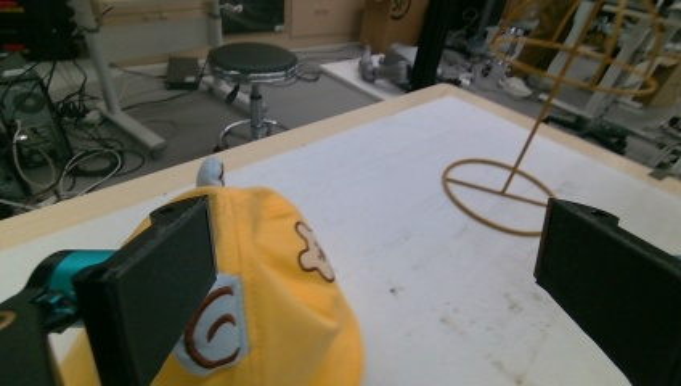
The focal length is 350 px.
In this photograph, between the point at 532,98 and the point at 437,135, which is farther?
the point at 532,98

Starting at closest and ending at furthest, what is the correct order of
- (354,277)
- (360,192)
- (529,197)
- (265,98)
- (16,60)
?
(354,277) < (360,192) < (529,197) < (16,60) < (265,98)

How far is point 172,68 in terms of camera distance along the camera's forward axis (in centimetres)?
213.3

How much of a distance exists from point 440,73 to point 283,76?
1524 millimetres

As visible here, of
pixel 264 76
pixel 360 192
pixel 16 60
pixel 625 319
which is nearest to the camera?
pixel 625 319

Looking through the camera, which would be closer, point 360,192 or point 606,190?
point 360,192

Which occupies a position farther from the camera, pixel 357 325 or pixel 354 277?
pixel 354 277

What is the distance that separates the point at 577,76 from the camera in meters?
3.427

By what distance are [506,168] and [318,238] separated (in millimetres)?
328

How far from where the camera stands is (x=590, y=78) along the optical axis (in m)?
3.375

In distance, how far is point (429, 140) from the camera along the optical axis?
565 mm

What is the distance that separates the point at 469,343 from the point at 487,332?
0.022 meters

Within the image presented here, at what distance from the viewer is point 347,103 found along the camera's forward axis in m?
2.156

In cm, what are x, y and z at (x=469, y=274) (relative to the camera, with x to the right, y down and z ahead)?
(13.0, 8.2, 35.2)

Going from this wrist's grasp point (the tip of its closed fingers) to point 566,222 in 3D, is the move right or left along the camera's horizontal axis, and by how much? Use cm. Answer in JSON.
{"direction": "right", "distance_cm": 4.5}

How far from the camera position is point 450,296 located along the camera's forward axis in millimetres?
326

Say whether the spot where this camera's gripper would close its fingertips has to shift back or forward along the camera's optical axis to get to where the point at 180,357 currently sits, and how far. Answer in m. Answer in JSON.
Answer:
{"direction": "forward", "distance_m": 0.036}

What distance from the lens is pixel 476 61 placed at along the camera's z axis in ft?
10.631

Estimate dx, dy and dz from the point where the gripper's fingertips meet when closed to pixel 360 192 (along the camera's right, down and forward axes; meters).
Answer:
(0.015, -0.008, 0.322)

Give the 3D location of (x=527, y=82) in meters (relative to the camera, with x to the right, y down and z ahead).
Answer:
(1.550, -0.913, 2.877)

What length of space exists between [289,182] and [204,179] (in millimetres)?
209

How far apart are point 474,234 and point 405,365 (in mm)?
188

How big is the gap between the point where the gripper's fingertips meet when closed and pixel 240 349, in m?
0.104

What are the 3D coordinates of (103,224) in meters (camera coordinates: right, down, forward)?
(-0.236, 0.031, 0.345)

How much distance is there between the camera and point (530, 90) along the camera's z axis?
2683 millimetres

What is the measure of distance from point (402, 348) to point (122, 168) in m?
1.465

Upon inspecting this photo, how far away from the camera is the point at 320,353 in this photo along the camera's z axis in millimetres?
212
